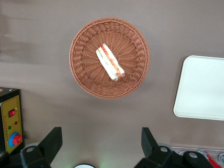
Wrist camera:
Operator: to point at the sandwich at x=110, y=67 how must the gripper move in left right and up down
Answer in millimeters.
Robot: 7 mm to the right / 65 mm up
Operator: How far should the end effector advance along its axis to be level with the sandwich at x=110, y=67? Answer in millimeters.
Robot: 312 mm
